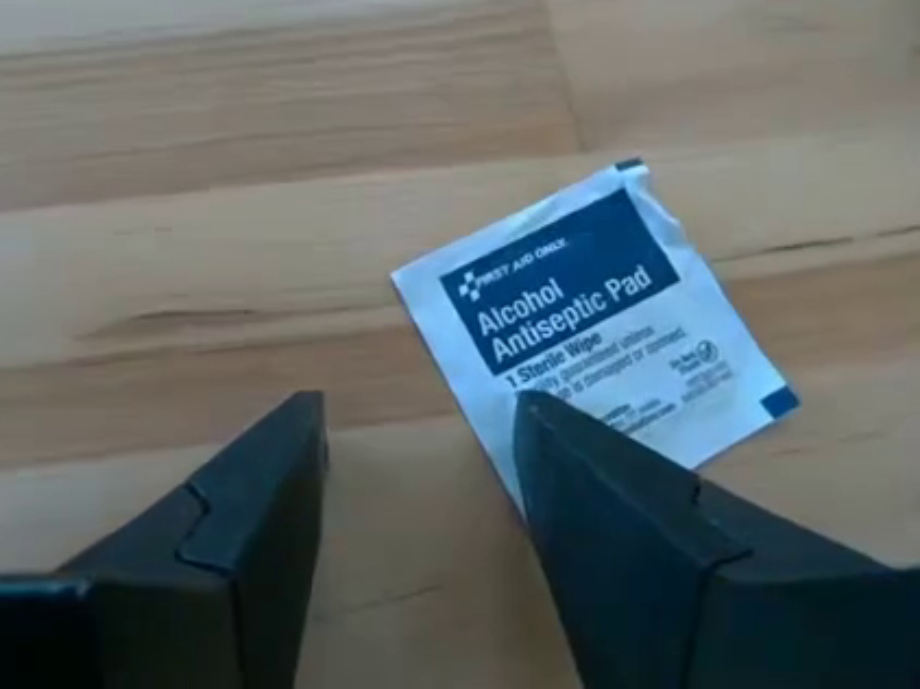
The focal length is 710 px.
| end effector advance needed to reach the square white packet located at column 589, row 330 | 1.1 centimetres. |
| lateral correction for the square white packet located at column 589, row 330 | Right. |
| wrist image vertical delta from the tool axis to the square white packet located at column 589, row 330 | Up: 0.9 centimetres. |
